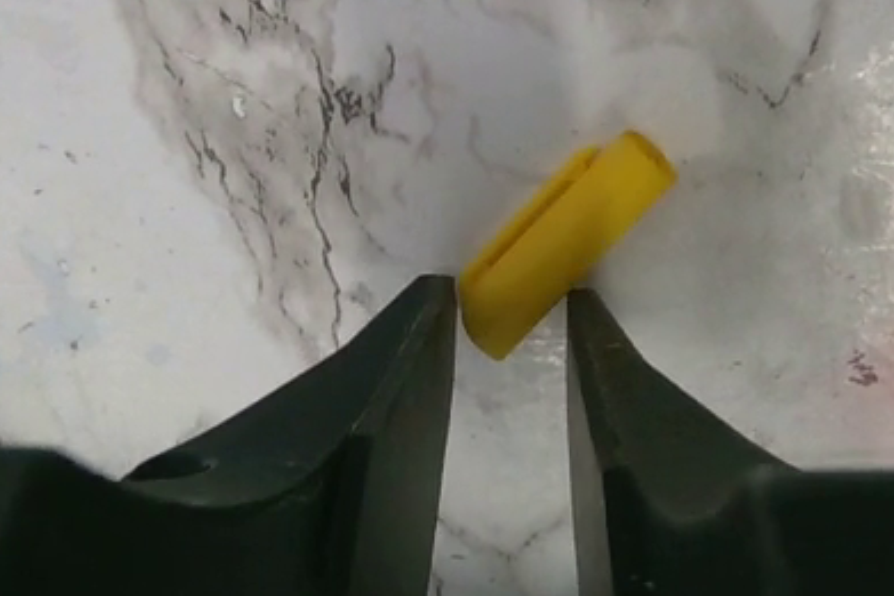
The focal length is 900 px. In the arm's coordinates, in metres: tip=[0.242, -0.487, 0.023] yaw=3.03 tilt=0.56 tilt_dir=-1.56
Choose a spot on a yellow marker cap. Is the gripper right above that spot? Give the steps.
Yellow marker cap: at (591, 202)
Going straight down, the gripper lands at: (500, 313)
Offset right in the image: about 0.015 m
Offset up in the image: about 0.021 m
Image right, in the arm's axes = (cos(yaw), sin(yaw)) = (cos(3.03), sin(3.03)) = (-0.994, 0.111)
Image up, in the arm's axes = (-sin(yaw), cos(yaw)) = (-0.111, -0.994)
Move = offset right * image right + offset up * image up = 0.015 * (-0.994, 0.111) + 0.021 * (-0.111, -0.994) = (-0.017, -0.019) m
Target = tip + move = (0.242, -0.487) + (-0.017, -0.019) = (0.225, -0.506) m
Length of the move = sqrt((-0.017)^2 + (-0.019)^2) = 0.025 m
Lined up (within 0.02 m)? 0.025 >= 0.02, so no
